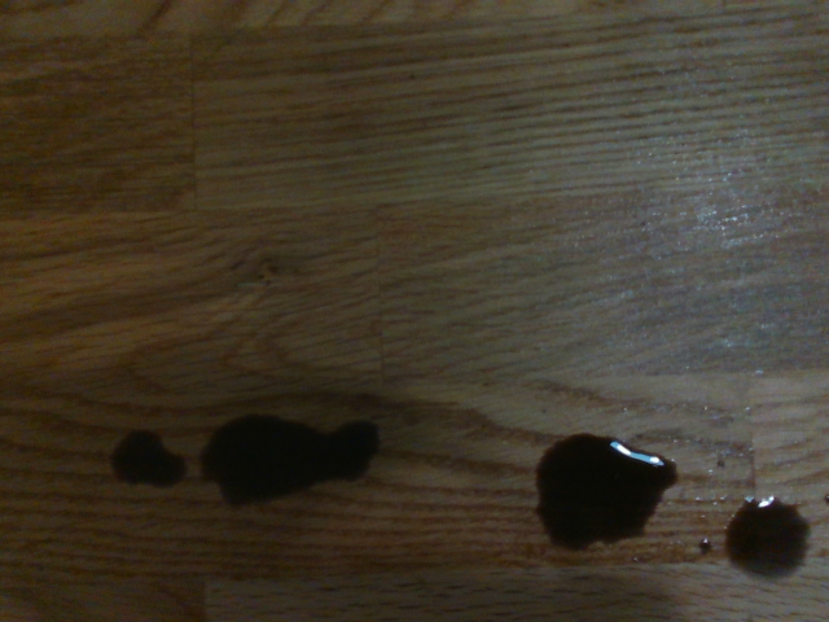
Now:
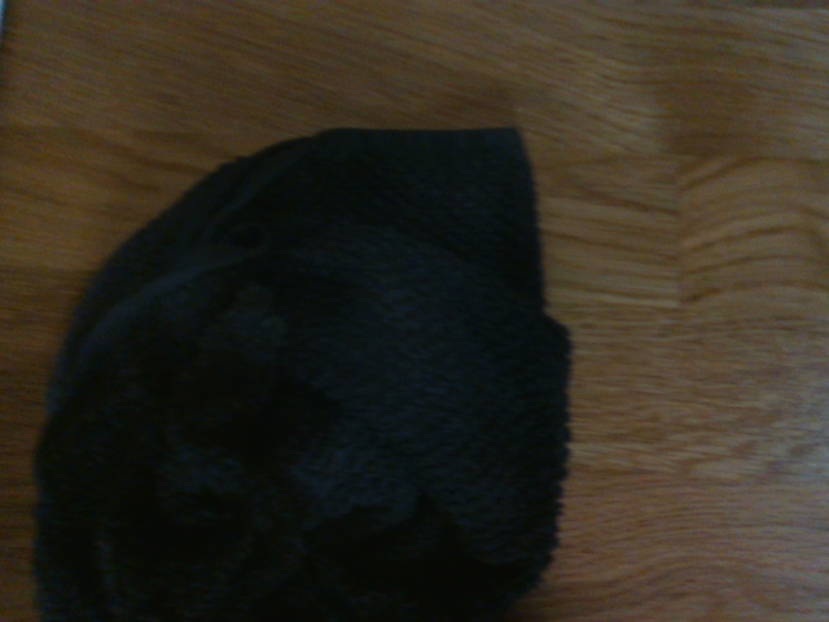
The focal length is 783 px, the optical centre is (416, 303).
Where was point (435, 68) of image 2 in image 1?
out of view
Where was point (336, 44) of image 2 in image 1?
out of view
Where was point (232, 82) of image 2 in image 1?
out of view
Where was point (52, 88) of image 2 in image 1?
out of view
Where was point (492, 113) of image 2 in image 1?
out of view
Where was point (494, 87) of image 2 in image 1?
out of view
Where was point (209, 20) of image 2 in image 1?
out of view
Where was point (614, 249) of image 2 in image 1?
out of view
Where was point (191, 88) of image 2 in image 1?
out of view
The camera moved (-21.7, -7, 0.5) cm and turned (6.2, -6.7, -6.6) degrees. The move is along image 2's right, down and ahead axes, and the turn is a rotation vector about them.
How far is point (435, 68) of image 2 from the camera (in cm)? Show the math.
In image 1: out of view, so can't triangulate
Depth by eye ~ 25.2 cm
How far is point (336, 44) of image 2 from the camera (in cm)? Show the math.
In image 1: out of view, so can't triangulate
Depth by eye ~ 25.2 cm
